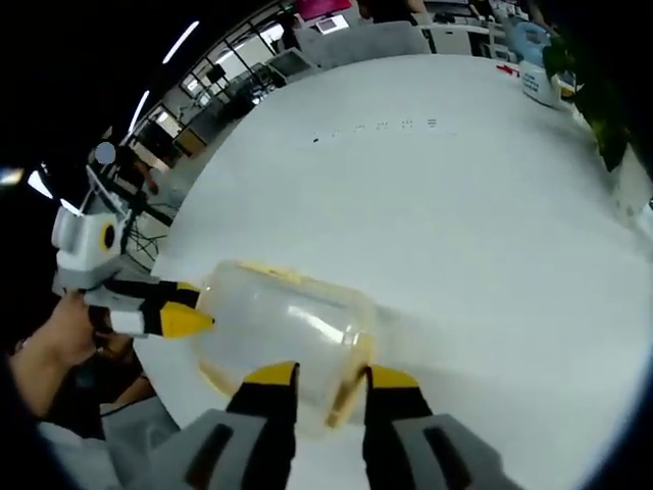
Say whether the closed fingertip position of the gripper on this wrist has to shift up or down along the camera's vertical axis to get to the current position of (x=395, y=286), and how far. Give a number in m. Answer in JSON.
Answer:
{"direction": "up", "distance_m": 0.031}

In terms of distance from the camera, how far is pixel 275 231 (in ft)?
0.969

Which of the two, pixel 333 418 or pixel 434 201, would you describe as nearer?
pixel 333 418

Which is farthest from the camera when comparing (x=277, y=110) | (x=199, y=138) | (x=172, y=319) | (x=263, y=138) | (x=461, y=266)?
(x=199, y=138)

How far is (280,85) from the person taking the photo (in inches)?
97.16

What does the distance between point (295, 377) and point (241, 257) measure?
9.85 inches

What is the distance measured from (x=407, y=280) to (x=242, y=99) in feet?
15.045

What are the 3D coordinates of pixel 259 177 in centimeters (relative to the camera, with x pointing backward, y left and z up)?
(-38.6, 13.5, 16.6)

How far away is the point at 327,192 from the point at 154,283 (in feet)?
0.813

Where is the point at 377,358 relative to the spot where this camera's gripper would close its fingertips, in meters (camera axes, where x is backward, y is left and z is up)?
(-0.045, -0.032, -0.032)

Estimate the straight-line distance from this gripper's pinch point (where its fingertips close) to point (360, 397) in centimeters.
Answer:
7.8

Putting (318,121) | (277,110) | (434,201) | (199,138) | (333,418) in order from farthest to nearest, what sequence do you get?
(199,138) → (277,110) → (318,121) → (434,201) → (333,418)

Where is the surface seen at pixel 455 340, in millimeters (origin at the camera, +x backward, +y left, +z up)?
(-150, -109, -68)

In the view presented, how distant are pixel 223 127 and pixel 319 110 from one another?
443.3cm

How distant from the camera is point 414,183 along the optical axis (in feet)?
0.759

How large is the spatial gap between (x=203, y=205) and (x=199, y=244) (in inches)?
5.41

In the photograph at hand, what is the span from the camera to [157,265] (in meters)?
0.482

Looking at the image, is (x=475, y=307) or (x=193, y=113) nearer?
(x=475, y=307)

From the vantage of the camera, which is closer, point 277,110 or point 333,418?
point 333,418

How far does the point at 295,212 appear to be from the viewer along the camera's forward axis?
11.55 inches

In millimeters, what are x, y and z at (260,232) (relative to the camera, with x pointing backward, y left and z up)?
(-309, 101, 43)

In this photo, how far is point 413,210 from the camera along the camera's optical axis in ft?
0.715

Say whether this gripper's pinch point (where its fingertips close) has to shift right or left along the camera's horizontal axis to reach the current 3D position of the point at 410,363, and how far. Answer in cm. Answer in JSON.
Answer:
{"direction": "right", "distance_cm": 6.0}

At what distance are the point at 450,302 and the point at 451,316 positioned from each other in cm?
1.3

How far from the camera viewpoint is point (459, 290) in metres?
0.166

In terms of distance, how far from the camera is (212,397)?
224 mm

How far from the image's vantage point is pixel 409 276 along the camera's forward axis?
0.631ft
